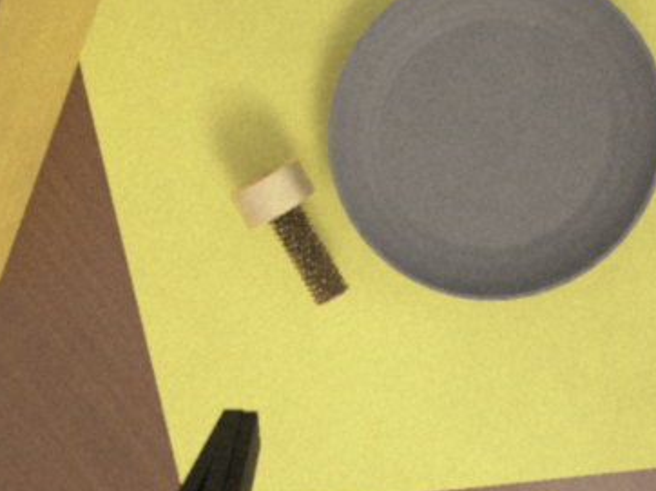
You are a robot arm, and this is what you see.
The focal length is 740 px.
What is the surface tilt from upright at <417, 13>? Approx. 60°.
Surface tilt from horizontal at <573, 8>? Approx. 29°.
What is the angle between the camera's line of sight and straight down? Approx. 15°.
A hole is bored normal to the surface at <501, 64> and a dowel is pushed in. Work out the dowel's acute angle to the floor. Approx. 90°.
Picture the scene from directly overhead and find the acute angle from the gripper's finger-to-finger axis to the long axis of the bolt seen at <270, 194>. Approx. 61°.
